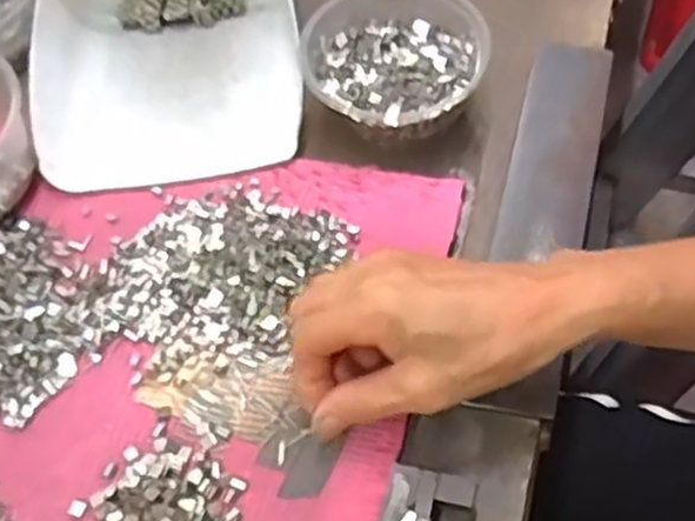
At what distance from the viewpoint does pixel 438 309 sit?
13.35 inches

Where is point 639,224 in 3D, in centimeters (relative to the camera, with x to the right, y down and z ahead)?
(45.3, -5.7, 124.7)

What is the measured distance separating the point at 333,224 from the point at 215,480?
0.146 meters

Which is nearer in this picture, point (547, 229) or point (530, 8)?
point (547, 229)

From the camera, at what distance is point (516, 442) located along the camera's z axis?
39.9cm

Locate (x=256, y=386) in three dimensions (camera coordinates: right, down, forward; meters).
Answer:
(-0.043, 0.062, 0.421)

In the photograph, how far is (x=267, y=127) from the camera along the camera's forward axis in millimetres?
500

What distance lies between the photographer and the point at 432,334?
0.337 m

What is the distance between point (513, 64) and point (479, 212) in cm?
11.8

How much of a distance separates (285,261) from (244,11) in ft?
0.686

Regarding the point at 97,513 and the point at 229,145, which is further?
the point at 229,145

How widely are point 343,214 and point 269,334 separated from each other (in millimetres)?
82

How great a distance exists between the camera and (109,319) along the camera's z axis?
0.450 m

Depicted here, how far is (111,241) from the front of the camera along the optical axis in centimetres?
47.7

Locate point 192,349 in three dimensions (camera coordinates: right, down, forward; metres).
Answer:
(-0.076, 0.045, 0.435)

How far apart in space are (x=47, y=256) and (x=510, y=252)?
9.81 inches

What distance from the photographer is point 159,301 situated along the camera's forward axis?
0.451m

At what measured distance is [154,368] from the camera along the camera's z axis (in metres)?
0.435

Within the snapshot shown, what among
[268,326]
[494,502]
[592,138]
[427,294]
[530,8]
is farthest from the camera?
[530,8]

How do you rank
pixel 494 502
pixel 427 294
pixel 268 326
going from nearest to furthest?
pixel 427 294, pixel 494 502, pixel 268 326

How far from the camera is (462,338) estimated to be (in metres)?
0.338

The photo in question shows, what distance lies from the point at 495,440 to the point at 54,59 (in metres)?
0.350

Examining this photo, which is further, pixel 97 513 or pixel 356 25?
pixel 356 25
